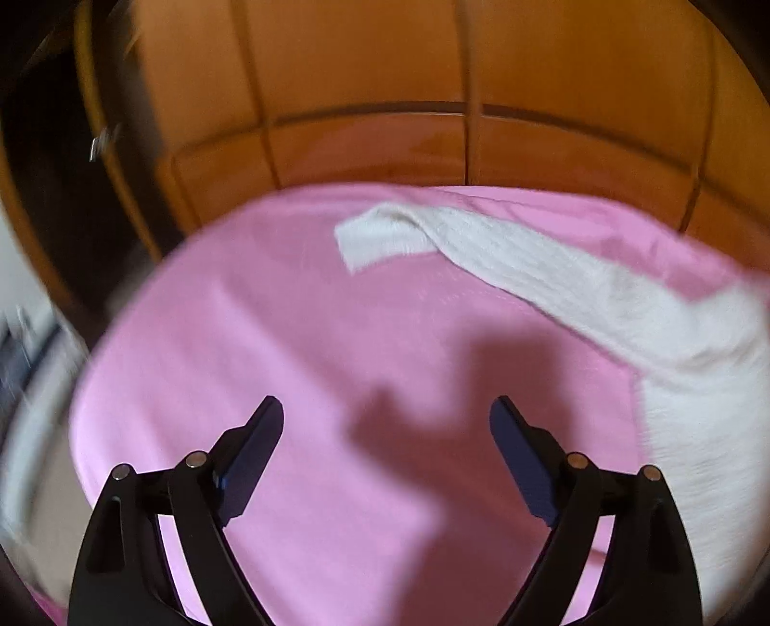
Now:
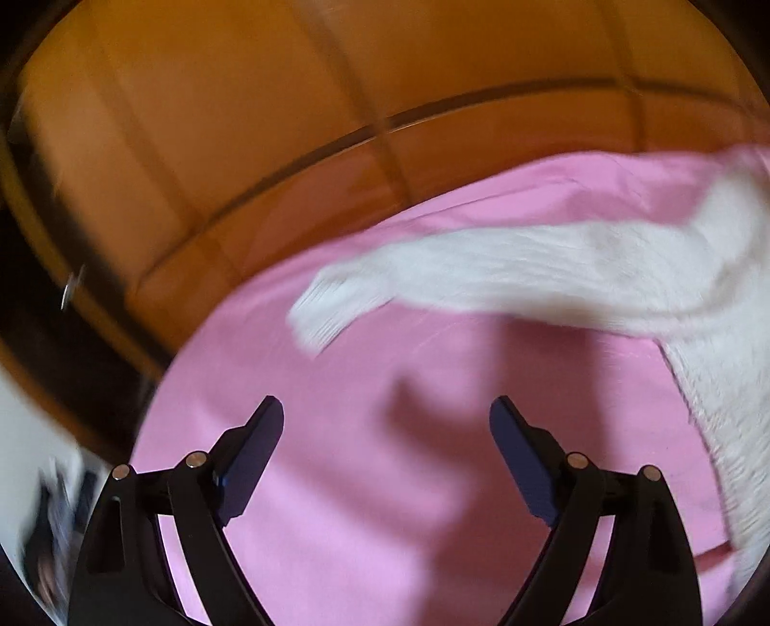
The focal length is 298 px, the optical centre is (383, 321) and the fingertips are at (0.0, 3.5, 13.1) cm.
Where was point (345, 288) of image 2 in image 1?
[397, 227]
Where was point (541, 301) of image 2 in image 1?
[558, 303]
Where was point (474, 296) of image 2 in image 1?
[506, 277]
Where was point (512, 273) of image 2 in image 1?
[542, 273]
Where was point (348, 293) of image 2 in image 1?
[397, 232]
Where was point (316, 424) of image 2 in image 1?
[339, 328]
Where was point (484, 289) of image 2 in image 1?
[516, 275]
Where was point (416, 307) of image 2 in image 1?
[456, 266]
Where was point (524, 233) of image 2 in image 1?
[562, 247]
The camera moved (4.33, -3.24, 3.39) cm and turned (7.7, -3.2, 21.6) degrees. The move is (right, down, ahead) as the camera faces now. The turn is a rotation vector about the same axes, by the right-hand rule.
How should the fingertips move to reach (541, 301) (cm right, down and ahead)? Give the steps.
In image 1: (558, 303)
Lens distortion: too large to triangulate
Depth by eye ~ 21.4 cm
Right of the camera ~ 12.7 cm
Down from the camera ~ -1.7 cm
From the fingertips = (right, down, depth) - fingertips = (12.7, -1.7, 21.4) - (0.0, 3.5, 13.1) = (12.7, -5.2, 8.3) cm
Between the fingers? no
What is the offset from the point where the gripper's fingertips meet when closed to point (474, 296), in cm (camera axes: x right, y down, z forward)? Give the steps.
In image 1: (506, 277)
Lens distortion: too large to triangulate
Depth by eye ~ 24.2 cm
Right of the camera ~ 7.7 cm
Down from the camera ~ -2.1 cm
From the fingertips = (right, down, depth) - fingertips = (7.7, -2.1, 24.2) - (0.0, 3.5, 13.1) = (7.7, -5.6, 11.1) cm
Between the fingers? no
